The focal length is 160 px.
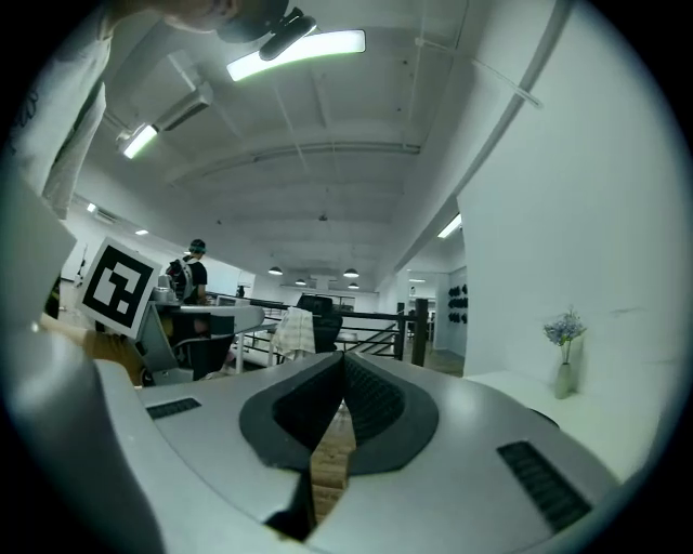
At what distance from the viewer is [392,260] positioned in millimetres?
4057

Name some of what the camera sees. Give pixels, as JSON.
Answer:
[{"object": "bench", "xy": [509, 388]}, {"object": "vase", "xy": [563, 363]}]

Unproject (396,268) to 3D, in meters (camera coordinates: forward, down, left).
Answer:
(3.880, -0.121, -1.227)

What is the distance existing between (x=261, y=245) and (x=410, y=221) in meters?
4.952

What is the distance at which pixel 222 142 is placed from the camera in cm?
185.6

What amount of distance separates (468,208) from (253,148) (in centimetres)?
311.3

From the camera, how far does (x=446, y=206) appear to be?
143.8cm

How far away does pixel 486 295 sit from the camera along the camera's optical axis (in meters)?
0.880

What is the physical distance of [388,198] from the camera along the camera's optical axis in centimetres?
339.1

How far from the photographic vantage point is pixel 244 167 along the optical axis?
252.1 centimetres

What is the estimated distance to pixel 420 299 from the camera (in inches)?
87.56

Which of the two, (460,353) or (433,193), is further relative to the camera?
(460,353)

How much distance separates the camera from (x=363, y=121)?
5.580 feet

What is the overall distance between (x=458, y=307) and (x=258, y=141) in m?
5.434

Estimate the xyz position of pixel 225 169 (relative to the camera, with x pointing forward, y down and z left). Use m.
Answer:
(2.444, -2.049, 2.360)

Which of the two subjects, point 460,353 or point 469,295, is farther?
point 460,353

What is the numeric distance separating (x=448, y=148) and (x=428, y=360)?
3.751m

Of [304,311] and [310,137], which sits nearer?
[304,311]
